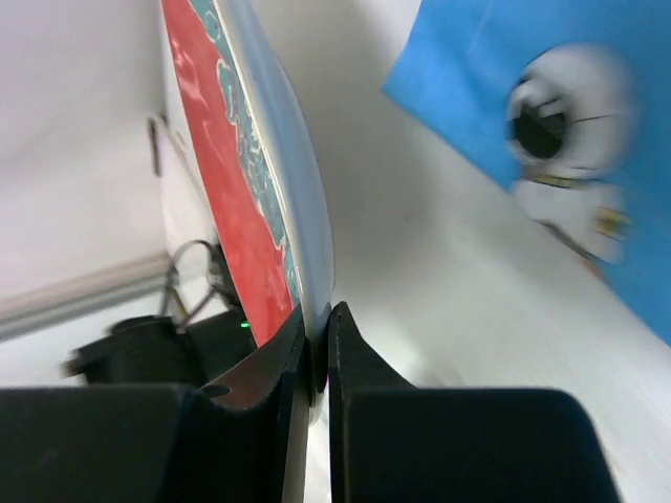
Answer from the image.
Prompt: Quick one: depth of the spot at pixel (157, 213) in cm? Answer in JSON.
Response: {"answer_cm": 64.0}

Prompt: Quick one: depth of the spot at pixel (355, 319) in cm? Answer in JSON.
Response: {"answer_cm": 26.2}

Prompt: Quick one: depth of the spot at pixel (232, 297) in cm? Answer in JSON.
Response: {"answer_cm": 47.6}

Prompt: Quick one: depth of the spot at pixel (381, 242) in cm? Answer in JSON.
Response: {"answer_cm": 21.6}

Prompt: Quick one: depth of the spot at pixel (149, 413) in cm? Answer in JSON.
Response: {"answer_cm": 3.2}

